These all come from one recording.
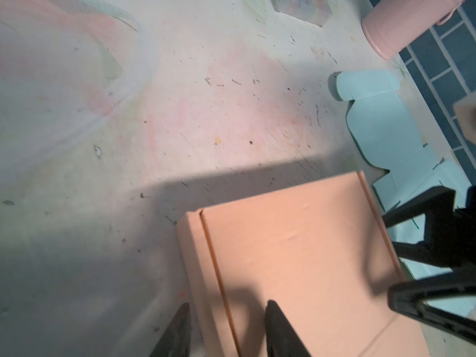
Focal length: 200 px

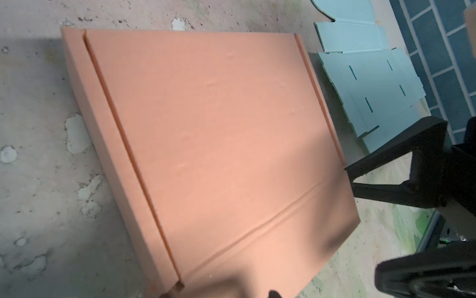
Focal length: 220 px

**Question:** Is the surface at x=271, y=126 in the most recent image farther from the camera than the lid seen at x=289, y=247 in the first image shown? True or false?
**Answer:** true

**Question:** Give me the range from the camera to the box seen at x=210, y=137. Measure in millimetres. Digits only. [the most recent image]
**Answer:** 108

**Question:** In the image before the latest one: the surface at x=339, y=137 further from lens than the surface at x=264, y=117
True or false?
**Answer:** true

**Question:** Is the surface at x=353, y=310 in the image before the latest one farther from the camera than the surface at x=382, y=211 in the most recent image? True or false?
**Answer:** false

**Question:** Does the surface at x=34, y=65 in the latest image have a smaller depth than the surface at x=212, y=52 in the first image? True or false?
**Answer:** true

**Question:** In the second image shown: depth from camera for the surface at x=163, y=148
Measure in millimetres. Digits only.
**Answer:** 91

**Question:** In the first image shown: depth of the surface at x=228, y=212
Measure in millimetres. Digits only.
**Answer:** 104

